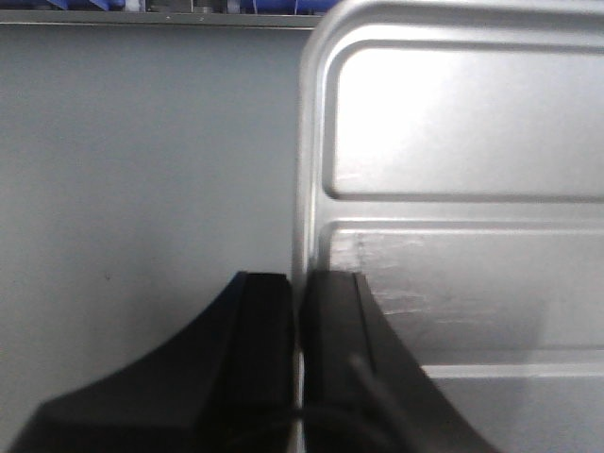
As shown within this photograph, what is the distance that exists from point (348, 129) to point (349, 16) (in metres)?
0.027

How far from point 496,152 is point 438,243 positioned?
0.028 m

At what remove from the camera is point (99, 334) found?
1.036 meters

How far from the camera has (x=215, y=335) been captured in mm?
82

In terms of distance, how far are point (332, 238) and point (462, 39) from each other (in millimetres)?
60

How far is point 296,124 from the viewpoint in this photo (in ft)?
3.192

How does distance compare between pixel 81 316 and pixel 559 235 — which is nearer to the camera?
pixel 559 235

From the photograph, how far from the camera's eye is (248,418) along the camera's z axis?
0.070m

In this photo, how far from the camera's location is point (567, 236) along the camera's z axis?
0.133m

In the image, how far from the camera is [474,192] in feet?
0.415

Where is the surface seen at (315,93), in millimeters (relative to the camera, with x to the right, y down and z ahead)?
(6, -28, 119)

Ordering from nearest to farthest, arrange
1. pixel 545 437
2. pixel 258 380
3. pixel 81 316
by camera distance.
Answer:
1. pixel 258 380
2. pixel 545 437
3. pixel 81 316

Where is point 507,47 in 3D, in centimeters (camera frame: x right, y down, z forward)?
(5.4, -3.9, 11.9)

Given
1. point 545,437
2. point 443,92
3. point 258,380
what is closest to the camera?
point 258,380

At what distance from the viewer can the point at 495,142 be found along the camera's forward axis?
12.4 cm

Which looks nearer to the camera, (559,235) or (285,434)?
(285,434)

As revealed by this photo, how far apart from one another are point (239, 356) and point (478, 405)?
0.309 ft

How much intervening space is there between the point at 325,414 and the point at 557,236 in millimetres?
99

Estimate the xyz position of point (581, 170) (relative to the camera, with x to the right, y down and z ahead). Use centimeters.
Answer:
(7.9, -0.9, 12.9)

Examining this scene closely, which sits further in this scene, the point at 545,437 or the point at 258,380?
the point at 545,437

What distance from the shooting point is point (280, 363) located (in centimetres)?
7.8

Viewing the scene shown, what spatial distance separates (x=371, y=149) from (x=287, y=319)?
5.1 cm

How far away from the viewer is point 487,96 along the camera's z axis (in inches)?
4.74
